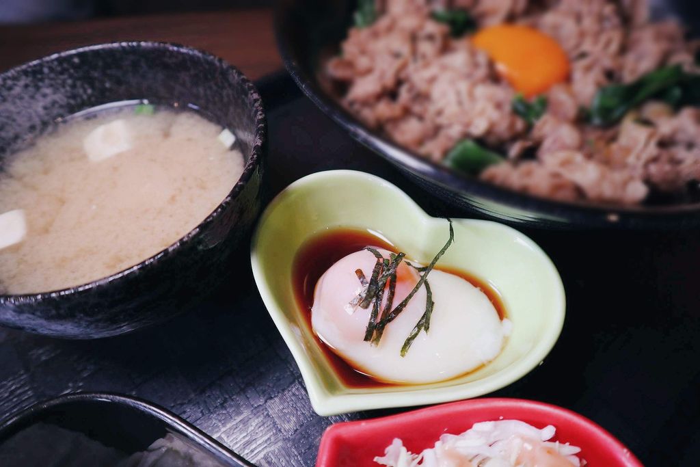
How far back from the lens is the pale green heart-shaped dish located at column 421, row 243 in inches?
8 inches
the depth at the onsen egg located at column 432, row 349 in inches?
7 inches
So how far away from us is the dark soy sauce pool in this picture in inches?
8 inches
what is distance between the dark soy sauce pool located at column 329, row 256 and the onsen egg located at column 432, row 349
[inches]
2 inches
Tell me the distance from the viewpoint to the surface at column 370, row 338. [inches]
7 inches
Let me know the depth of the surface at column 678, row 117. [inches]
8 inches
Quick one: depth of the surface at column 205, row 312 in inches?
8 inches
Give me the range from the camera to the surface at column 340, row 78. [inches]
8 inches
